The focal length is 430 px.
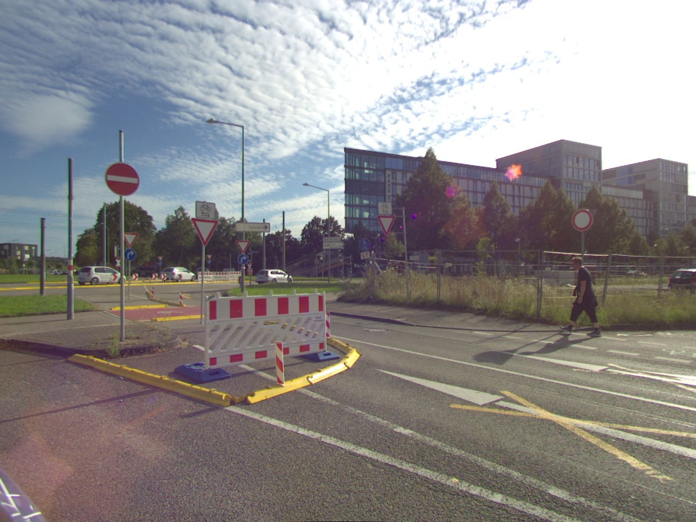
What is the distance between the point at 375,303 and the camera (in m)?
16.9

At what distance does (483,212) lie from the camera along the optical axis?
5303 cm

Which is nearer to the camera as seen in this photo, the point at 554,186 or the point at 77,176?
the point at 77,176

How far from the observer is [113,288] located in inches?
1205

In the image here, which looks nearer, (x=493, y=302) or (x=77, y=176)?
(x=77, y=176)

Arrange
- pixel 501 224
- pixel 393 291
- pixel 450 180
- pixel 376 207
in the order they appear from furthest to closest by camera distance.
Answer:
pixel 501 224, pixel 450 180, pixel 393 291, pixel 376 207

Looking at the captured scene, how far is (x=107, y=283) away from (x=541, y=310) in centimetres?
3396

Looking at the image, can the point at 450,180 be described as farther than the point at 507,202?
No

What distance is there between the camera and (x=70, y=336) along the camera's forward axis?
8.30 meters

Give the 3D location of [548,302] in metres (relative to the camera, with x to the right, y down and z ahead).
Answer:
(5.98, 1.21, 13.00)

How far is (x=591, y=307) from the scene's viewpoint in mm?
10254

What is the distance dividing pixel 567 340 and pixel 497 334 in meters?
1.52

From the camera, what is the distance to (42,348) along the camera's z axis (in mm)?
7624

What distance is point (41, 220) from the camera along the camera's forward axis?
20.7m

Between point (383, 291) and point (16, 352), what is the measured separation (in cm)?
1246

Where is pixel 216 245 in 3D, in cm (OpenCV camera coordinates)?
(-2350, -278, 7764)

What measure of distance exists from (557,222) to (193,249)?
58797 millimetres

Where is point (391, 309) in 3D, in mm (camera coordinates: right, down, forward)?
(1485, 1597, 14739)

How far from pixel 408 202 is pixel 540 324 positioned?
118ft

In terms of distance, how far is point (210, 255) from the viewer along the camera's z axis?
67342 millimetres

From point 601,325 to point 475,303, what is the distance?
3657 mm

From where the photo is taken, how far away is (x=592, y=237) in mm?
60272

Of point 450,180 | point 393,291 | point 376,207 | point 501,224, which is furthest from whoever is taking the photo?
point 501,224
